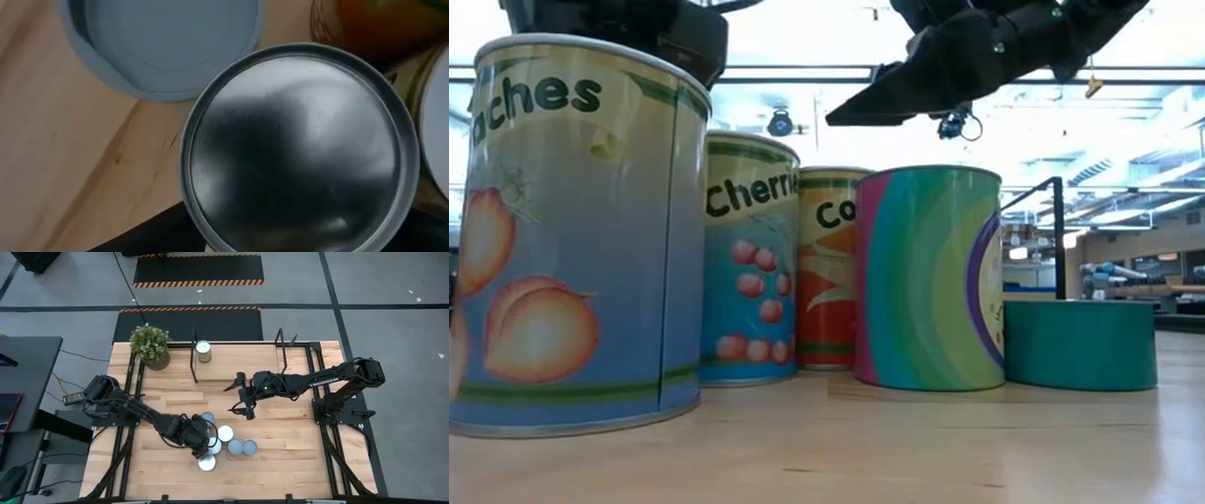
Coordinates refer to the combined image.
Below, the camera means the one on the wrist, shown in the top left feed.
> Is the silver-topped can at pixel [299, 161] higher or lower than the gripper's aim point in the wrist camera, and by what distance (millimeters)? Answer in JSON. Positive means up.
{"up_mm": 26}
> From the camera, how far is the silver-topped can at pixel [299, 161] (millimeters)? Answer in JSON.
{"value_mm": 83}
